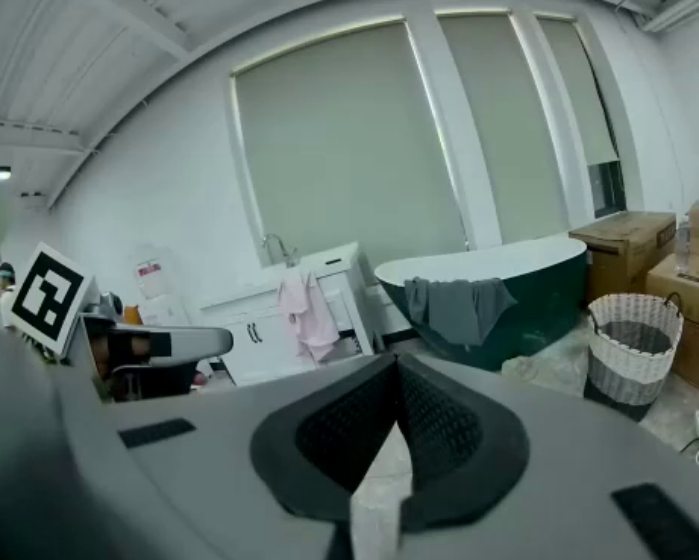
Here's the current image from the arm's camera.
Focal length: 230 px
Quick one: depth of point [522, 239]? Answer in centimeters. 142.5 centimeters
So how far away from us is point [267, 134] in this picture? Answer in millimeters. 1555 millimeters
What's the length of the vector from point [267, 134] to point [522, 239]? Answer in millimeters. 2147 millimeters
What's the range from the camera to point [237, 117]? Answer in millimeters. 1540 millimeters
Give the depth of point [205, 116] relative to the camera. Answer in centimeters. 143.5 centimeters
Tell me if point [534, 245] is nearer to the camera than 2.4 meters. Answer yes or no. yes
